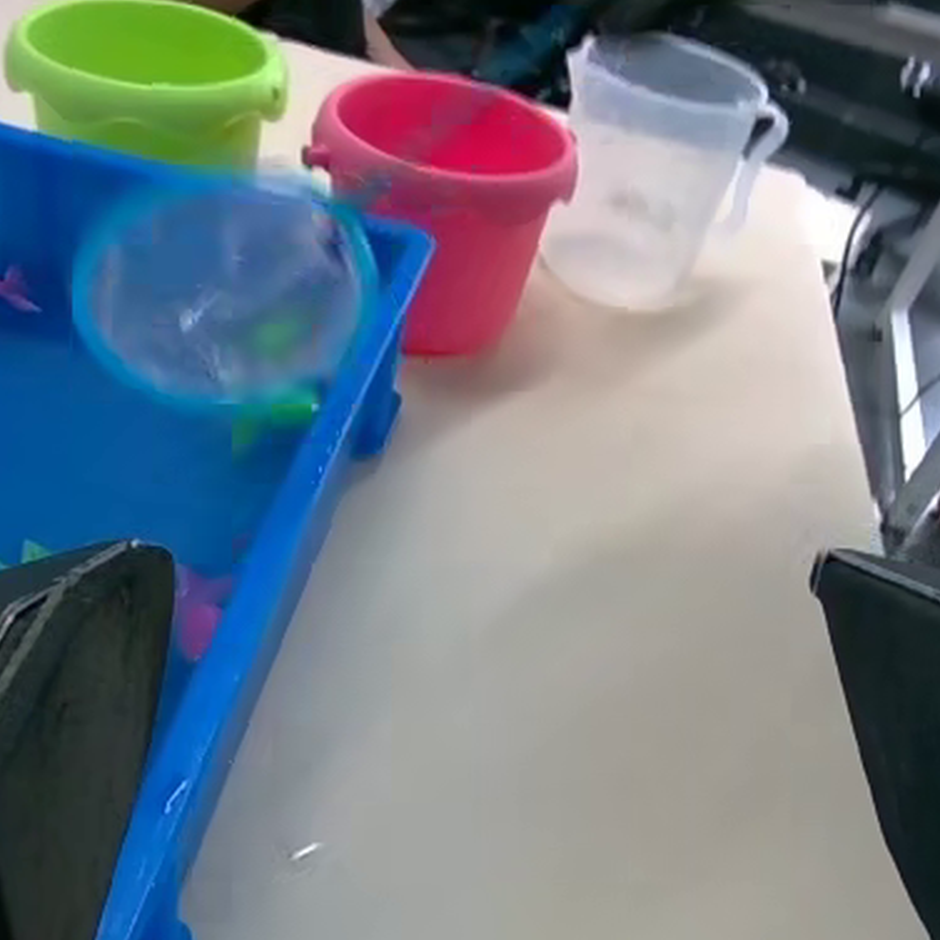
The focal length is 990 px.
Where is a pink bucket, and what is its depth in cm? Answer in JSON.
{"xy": [450, 185], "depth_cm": 35.1}
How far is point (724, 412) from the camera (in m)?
0.444
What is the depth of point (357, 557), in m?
0.328
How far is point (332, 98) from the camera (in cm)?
38.2
